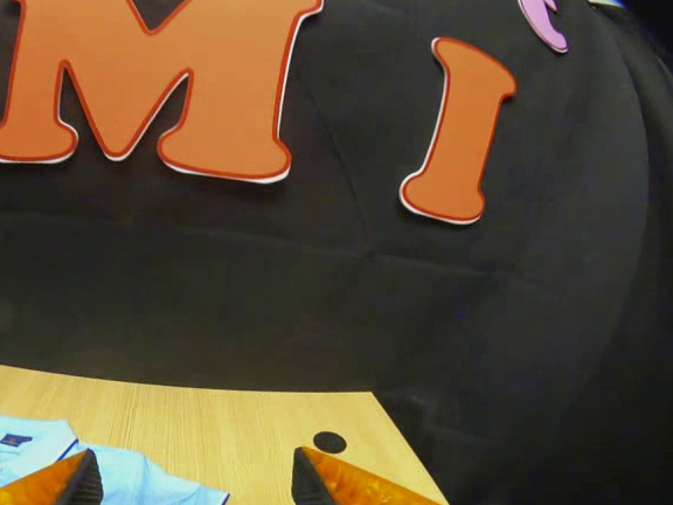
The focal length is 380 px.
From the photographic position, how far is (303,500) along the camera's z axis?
118 mm

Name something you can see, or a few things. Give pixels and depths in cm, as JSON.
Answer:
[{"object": "shirt", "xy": [2, 474], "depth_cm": 20.0}, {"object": "tabletop", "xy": [259, 427], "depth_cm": 46.0}]

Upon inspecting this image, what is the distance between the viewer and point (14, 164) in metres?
0.286

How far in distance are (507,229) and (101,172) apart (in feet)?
1.881

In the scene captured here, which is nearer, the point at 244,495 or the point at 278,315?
the point at 244,495

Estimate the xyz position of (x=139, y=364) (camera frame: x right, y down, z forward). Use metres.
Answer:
(-0.280, 0.186, 0.467)

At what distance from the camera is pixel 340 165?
1.421 feet

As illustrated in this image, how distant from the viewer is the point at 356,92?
40.6cm

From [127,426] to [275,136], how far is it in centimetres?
44.8

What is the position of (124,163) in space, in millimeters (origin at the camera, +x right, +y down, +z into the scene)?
(-214, -115, 340)

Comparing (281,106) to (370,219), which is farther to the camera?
(370,219)

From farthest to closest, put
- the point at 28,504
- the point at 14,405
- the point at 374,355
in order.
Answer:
the point at 374,355
the point at 14,405
the point at 28,504

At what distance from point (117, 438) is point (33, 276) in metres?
0.267

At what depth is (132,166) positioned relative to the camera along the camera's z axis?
34.6cm

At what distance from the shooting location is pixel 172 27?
0.303m

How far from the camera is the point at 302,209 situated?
17.31 inches

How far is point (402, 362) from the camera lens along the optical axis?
0.632m

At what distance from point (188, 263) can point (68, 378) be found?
0.298 m
